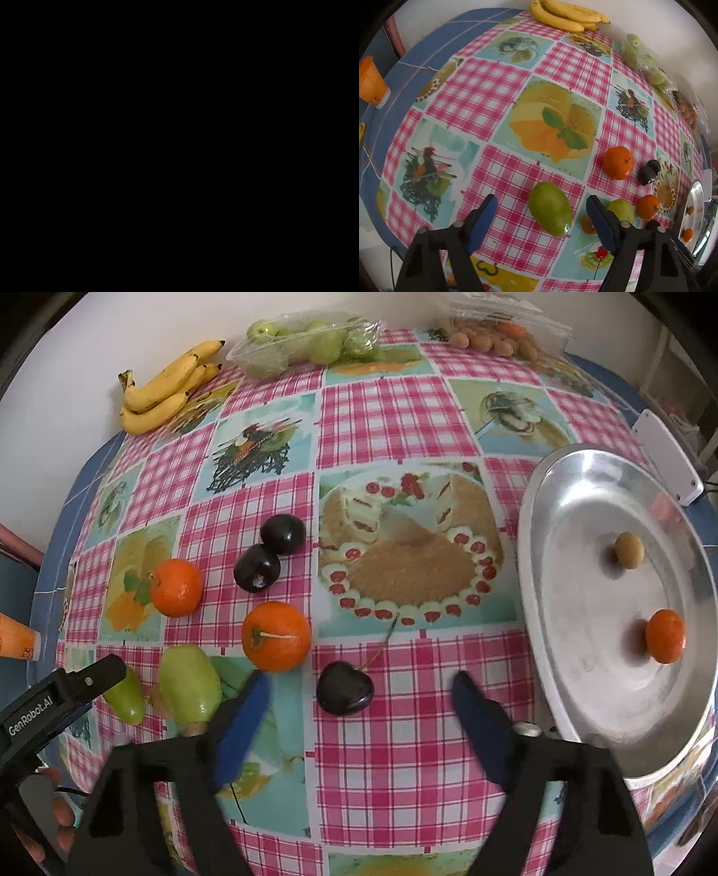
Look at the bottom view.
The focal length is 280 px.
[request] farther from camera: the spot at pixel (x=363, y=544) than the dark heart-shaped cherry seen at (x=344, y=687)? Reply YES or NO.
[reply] YES
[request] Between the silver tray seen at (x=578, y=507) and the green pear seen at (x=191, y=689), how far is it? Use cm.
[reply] about 27.0 cm
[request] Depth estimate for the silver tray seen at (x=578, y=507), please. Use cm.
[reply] about 14.0 cm
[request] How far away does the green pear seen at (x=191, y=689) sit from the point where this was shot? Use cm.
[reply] about 12.1 cm
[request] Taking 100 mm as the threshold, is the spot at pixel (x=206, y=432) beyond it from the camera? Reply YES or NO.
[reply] YES
